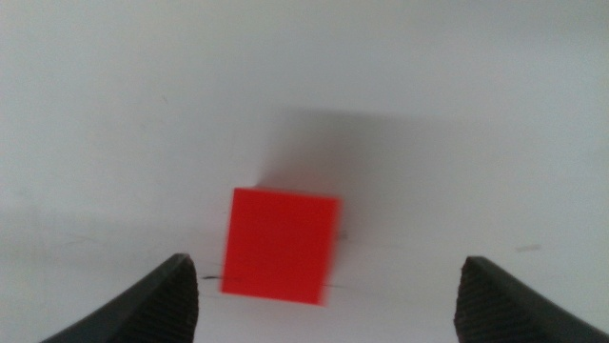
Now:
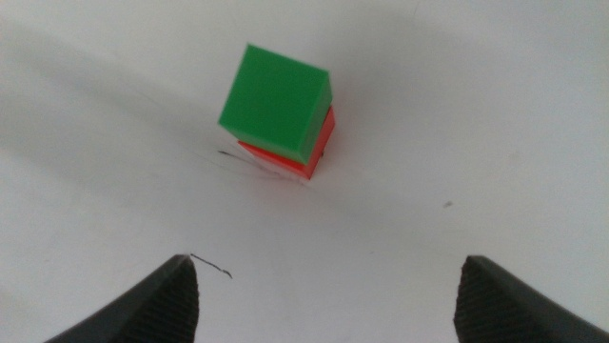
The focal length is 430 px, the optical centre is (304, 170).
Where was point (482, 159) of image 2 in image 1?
[535, 167]
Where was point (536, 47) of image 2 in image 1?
out of view
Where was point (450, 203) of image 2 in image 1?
[513, 239]
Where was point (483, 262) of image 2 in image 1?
on the gripper
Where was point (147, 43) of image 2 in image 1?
[30, 156]
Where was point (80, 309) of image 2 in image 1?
out of view
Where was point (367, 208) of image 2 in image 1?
[409, 280]
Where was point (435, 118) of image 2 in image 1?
[456, 132]
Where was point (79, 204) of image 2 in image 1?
out of view
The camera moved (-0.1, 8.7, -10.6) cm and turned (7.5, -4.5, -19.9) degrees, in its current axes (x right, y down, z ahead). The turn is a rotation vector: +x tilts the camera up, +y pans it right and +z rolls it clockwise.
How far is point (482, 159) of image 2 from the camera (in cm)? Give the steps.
Same point in image 1: (535, 167)
Lens distortion: small
Without the rotation = (535, 167) rotated by (-7.5, 4.5, 19.9) degrees = (561, 314)
Parallax in y = 314 - 159 = 155 px
Pixels from centre = 314 - 170 = 144 px
Depth = (focal length · move down - pixels from centre · move ahead) / parallax = (430 · 8.7 - 144 · (-10.6)) / 155 = (3741 - (-1526.4)) / 155 = 5267.4 / 155 = 34.0 cm
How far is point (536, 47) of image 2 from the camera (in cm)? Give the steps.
Same point in image 1: out of view, so can't triangulate
Estimated depth ≈ 35.4 cm
